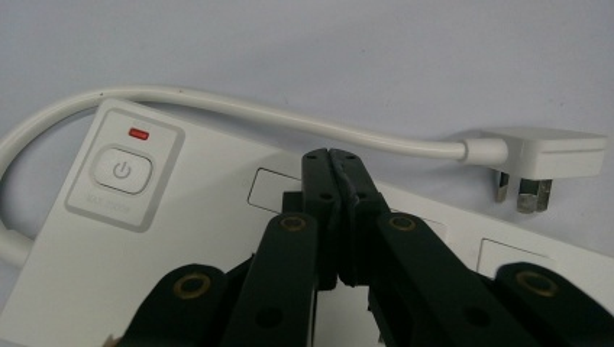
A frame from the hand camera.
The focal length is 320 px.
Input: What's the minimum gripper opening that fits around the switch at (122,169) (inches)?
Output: 0.5 in
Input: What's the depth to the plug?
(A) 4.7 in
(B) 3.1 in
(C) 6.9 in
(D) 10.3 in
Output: (A)
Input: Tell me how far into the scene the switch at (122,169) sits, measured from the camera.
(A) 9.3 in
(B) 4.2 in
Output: (B)
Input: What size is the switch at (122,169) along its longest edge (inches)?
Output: 0.7 in
